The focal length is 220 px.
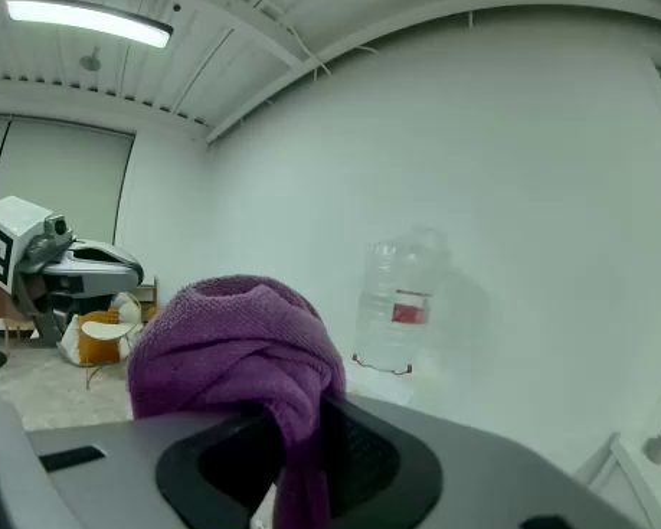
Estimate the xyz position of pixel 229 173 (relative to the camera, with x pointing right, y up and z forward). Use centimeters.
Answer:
(-116.2, 109.0, 232.3)

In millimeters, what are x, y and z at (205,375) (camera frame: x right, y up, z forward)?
(-53, -47, 77)

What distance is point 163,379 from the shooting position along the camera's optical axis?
0.070 meters

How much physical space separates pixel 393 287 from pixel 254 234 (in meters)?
1.481

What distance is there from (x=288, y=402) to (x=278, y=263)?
5.106 feet

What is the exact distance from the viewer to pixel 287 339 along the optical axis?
9.0cm

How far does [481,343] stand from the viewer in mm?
767

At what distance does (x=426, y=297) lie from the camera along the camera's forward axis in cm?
70.9

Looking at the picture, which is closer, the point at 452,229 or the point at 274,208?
the point at 452,229

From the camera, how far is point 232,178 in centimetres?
224.8

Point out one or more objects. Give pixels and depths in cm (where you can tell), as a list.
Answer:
- clear bottle [399, 306]
- cloth [236, 353]: 8.1 cm

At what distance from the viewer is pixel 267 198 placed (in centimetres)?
179.2

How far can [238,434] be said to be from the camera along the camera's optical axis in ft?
0.197

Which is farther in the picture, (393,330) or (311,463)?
(393,330)

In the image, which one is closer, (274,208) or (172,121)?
(274,208)

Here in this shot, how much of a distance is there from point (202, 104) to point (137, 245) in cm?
198.4

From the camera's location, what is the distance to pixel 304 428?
85 millimetres

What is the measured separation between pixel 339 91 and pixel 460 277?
1.573 meters
